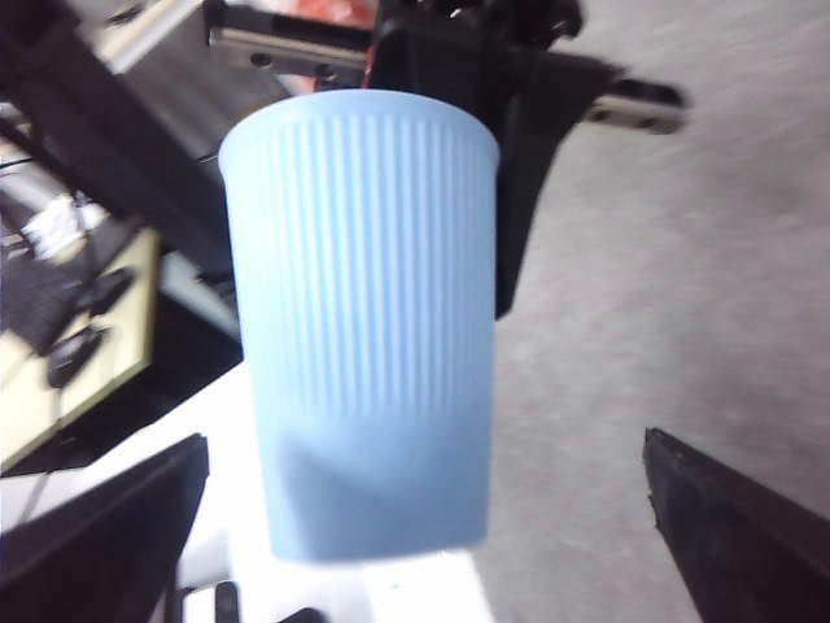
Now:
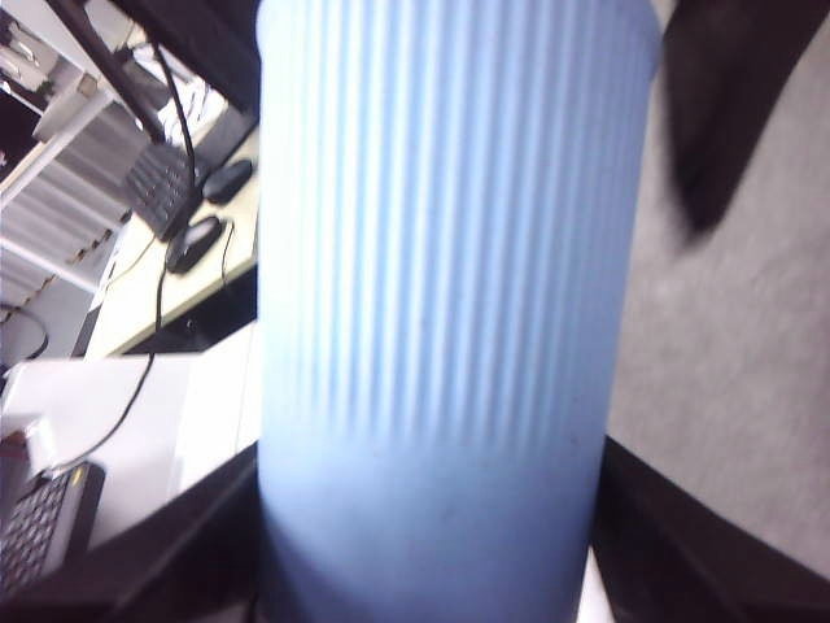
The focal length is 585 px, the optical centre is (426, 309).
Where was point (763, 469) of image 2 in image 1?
[611, 491]
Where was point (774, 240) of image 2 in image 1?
[598, 305]
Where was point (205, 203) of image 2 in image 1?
[80, 315]
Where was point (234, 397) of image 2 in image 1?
hidden
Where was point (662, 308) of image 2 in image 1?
[520, 368]
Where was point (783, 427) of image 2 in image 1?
[622, 454]
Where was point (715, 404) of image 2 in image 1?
[569, 443]
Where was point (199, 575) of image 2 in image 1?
on the gripper
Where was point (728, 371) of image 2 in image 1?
[576, 414]
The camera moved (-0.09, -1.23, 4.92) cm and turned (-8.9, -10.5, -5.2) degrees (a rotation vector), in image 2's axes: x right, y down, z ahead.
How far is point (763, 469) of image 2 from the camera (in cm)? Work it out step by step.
Same point in image 1: (611, 491)
Lens distortion: small
With the camera's turn undone = (611, 491) rotated by (8.9, 10.5, 5.2) degrees = (713, 426)
Parallax in x = 713 − 763 = -50 px
Pixels from centre = 713 − 426 = 287 px
Depth = (focal length × move right − pixels from centre × move ahead) / parallax = (585 × (-0.09) − 287 × 4.92) / (-50) = (-52.65 − 1412.04) / (-50) = -1464.69 / (-50) = 29.3 cm
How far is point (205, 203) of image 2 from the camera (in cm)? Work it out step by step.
Same point in image 1: (80, 315)
Lens distortion: small
With the camera's turn undone = (80, 315) rotated by (8.9, 10.5, 5.2) degrees = (213, 202)
Parallax in x = 213 − 205 = 8 px, too small to triangulate
Depth ≈ 98.1 cm
